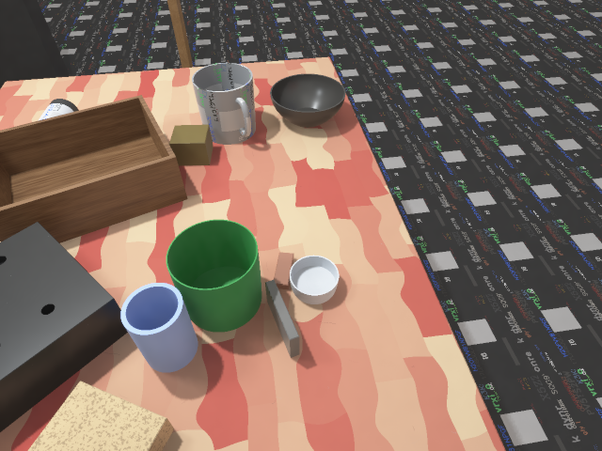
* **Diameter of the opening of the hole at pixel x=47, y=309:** 13 millimetres
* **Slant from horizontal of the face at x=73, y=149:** 90 degrees
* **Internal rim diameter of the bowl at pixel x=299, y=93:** 124 millimetres
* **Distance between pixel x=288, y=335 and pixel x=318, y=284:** 98 millimetres
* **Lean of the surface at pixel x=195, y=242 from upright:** 1 degree
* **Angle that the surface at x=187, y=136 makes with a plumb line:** 90 degrees
